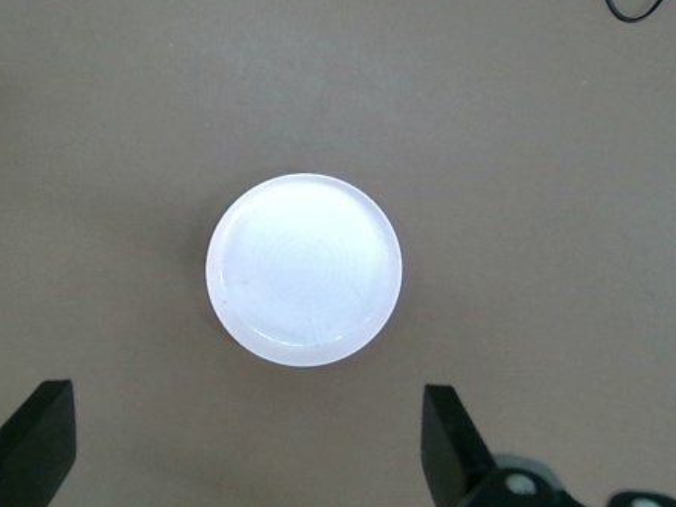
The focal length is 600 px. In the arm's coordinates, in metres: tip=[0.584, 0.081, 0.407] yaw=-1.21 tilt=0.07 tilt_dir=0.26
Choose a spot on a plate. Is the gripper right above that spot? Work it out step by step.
Plate: at (305, 256)
Spot straight below the gripper: (275, 226)
Error right in the picture ≈ 0.028 m
Error up in the picture ≈ -0.030 m
Picture right, in the arm's axes = (cos(yaw), sin(yaw)) = (cos(-1.21), sin(-1.21)) = (0.353, -0.936)
Picture up, in the arm's axes = (-sin(yaw), cos(yaw)) = (0.936, 0.353)
Move = error right · picture right + error up · picture up = 0.028 · (0.353, -0.936) + (-0.030) · (0.936, 0.353) = (-0.018, -0.037) m
Target = tip + move = (0.584, 0.081) + (-0.018, -0.037) = (0.566, 0.044) m
Distance to move = √((-0.018)² + (-0.037)²) = 0.041 m
Lined up (within 0.02 m)? 0.041 ≥ 0.02, so no
